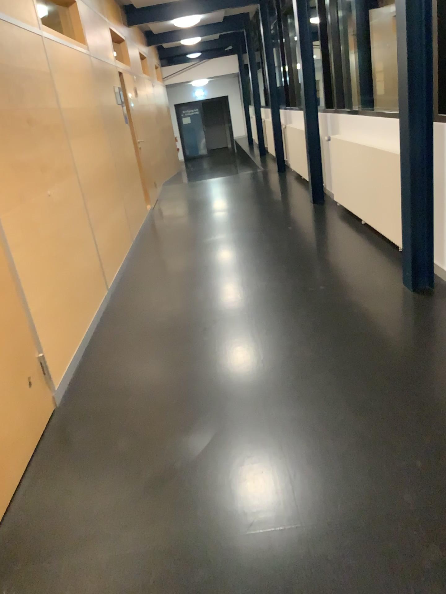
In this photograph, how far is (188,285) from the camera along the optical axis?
4.24 meters

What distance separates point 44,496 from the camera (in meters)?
2.08

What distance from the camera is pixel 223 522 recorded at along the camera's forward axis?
1.80 meters

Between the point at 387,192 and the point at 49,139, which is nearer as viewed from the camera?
the point at 49,139

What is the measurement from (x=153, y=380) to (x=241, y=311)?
3.17ft

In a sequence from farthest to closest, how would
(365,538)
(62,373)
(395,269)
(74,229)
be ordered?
(395,269), (74,229), (62,373), (365,538)

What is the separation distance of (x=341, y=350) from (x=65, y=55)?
324 centimetres

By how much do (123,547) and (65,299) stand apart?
1.74 meters

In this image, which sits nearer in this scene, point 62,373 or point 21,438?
point 21,438

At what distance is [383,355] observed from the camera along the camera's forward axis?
269 centimetres

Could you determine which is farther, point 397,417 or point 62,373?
point 62,373

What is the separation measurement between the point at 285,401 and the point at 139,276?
258 centimetres

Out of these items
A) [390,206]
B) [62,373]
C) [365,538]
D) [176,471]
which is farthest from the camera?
[390,206]

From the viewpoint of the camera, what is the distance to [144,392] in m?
2.72

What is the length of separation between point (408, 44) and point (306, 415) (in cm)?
229

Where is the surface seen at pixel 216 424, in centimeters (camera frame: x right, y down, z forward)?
(-3, 63, 235)

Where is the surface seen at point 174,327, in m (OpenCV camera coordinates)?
(-0.33, 0.26, 3.48)

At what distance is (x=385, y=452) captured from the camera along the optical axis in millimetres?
1991

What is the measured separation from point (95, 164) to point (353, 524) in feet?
12.8

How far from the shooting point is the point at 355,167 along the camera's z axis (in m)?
4.75

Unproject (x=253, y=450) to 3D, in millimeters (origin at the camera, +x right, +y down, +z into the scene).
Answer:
(134, 686, 2135)

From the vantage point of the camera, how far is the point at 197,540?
68.5 inches

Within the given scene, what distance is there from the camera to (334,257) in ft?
14.0
